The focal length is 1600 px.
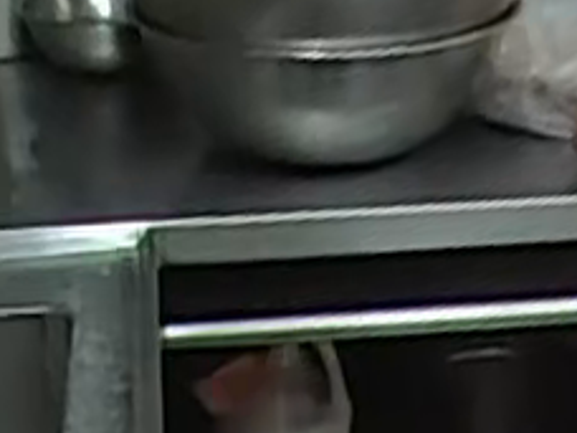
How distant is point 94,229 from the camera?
1297 mm

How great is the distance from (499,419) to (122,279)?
659 millimetres

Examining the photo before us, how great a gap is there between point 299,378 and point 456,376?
7.65 inches

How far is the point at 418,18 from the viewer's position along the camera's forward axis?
128.1cm

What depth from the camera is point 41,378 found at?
123.6 cm

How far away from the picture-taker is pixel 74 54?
5.312 feet

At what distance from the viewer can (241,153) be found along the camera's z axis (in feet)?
4.605

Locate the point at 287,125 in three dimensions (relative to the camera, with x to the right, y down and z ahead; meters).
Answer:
(-0.001, -0.077, 1.360)

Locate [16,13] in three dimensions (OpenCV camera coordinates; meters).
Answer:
(-0.295, -0.219, 1.743)

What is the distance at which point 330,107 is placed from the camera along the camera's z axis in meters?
1.347

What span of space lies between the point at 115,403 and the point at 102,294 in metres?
0.188

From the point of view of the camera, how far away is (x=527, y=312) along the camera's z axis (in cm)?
137.9

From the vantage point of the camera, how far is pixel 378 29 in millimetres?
1268

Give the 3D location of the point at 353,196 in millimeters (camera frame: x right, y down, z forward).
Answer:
(53, -17, 1318)

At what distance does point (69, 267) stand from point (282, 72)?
0.235 metres

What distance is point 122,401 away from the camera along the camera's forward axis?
1050 millimetres

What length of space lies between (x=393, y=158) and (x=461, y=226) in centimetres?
9.9

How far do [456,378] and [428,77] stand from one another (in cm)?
48.7
